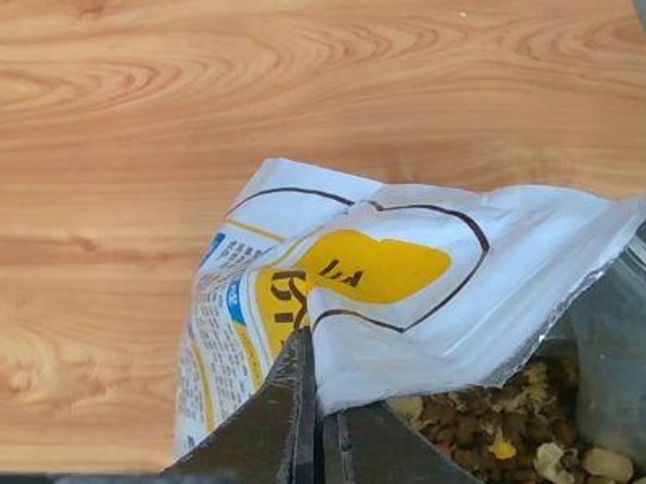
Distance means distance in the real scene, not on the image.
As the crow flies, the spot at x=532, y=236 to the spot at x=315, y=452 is 62 mm.
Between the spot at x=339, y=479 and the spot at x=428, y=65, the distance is 383 mm.
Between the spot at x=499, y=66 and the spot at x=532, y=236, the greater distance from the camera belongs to the spot at x=499, y=66.
